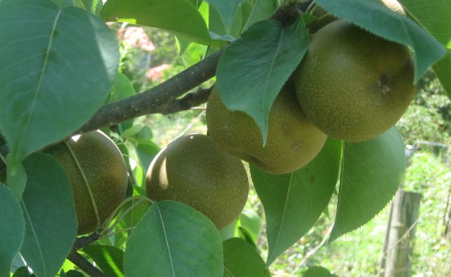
distance from the green leaf at 260,67 to the twig at 154,95 - 8.7 cm
depth reading for the fruit stem at 85,181 - 68.3 cm
the twig at 154,95_width - 1.6 cm
the green pear at 354,82 measured width - 6.9 cm
camera-to-green pear at 354,82 distance - 54.9 cm
depth reading for the green leaf at 260,67 - 56.2 cm
length estimate for the cluster of pear at 297,123 - 18.9 cm
